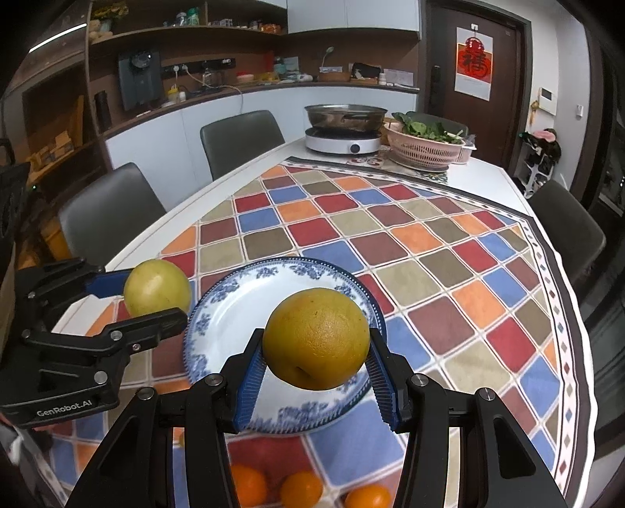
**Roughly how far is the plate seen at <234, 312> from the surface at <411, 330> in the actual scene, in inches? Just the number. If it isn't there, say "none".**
8.1

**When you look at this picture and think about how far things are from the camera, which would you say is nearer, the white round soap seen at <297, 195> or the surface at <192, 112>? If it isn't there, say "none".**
none

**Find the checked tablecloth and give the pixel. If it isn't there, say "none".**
<441, 250>

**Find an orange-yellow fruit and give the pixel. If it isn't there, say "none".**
<316, 338>

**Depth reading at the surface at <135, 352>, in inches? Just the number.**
3.6

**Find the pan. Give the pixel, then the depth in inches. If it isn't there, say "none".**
<344, 115>, 21.8 inches

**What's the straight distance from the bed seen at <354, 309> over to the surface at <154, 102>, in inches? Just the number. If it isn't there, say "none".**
none

